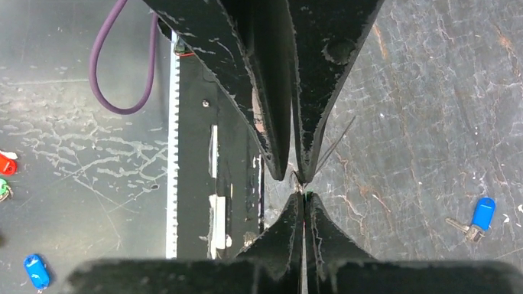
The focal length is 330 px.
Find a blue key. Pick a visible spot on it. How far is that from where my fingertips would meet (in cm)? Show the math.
Where the fingertips would meet: at (305, 200), depth ≈ 15.0 cm
Blue key: at (34, 265), depth ≈ 43.8 cm
Forward = object depth - fingertip depth = 43.8 - 15.0 = 28.8 cm
Right of the fingertips ≈ -36.5 cm
Down from the fingertips ≈ 12.0 cm
Total distance = sqrt(forward^2 + right^2 + down^2) = sqrt(28.8^2 + (-36.5)^2 + 12.0^2) = 48.0 cm
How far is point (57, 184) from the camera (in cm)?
44.8
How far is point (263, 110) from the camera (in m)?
0.11
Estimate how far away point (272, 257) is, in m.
0.08
